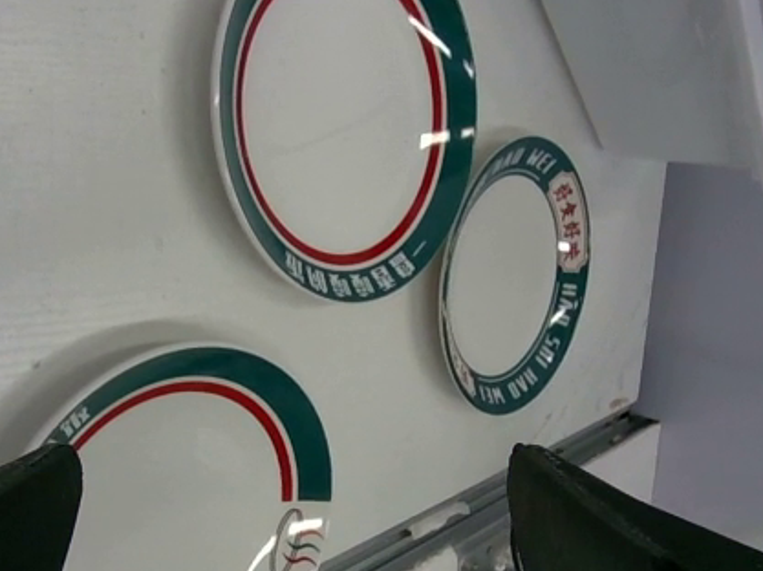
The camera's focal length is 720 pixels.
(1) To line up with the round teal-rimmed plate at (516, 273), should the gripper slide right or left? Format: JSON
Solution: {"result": "right"}
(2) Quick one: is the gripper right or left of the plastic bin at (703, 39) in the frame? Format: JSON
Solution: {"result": "left"}
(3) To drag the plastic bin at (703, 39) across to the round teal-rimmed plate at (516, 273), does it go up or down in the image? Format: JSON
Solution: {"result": "down"}
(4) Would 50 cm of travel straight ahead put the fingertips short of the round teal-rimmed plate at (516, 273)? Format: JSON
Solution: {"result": false}
